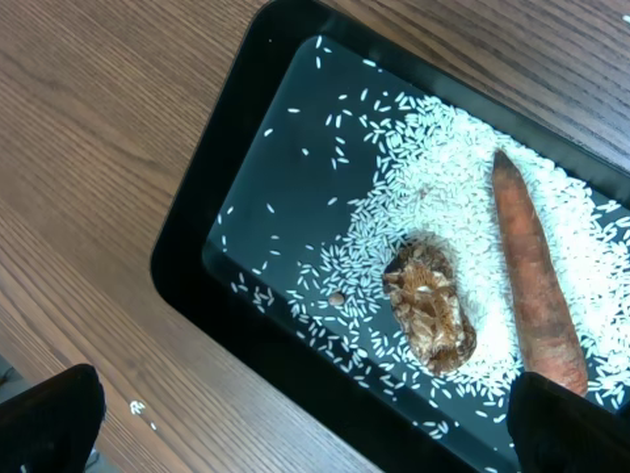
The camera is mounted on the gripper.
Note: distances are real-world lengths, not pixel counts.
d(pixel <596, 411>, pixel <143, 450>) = 36.9 cm.
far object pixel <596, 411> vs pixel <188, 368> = Pixel <188, 368>.
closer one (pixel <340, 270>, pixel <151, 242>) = Pixel <340, 270>.
